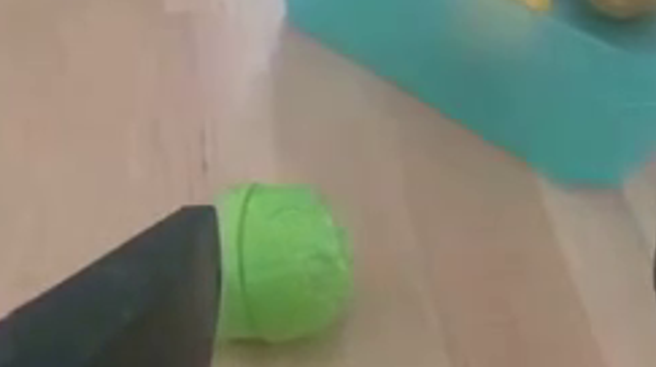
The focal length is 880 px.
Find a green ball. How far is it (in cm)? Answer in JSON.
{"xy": [284, 241], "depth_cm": 25.1}
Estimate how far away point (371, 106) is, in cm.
36.0
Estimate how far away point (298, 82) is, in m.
0.37
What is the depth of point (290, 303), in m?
0.25
